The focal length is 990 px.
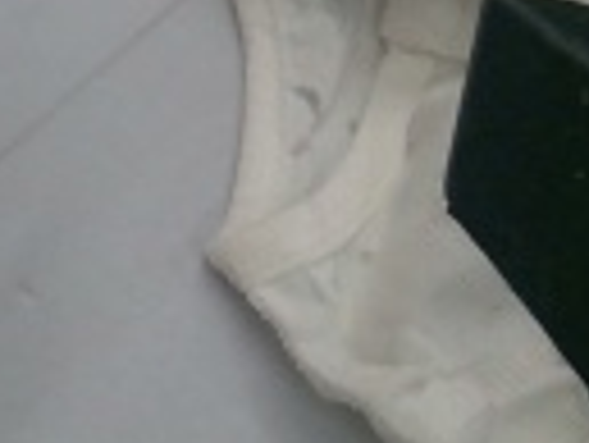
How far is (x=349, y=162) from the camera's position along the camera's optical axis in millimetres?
229

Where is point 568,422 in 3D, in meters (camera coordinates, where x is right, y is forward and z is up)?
(0.052, 0.223, -0.040)

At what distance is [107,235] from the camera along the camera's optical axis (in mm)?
194

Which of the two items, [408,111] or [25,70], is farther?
[408,111]

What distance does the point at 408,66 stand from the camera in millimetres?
248

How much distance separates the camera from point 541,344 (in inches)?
8.97

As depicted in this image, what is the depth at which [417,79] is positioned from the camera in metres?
0.25

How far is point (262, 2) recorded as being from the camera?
0.24 metres

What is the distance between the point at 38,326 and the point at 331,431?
59 mm

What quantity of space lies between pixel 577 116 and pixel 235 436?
109 mm

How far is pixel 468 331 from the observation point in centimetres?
22.1

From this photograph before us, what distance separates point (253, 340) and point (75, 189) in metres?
0.04

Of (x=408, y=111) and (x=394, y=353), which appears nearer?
(x=394, y=353)

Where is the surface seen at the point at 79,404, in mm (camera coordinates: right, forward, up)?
(-39, 178, -33)

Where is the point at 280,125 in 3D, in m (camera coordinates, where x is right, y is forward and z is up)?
(-0.004, 0.224, 0.021)

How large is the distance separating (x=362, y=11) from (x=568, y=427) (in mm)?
103

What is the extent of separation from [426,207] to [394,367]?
0.133 feet

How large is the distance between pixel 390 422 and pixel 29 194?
3.16 inches

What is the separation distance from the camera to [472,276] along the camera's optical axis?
228 mm

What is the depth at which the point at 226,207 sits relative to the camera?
209mm
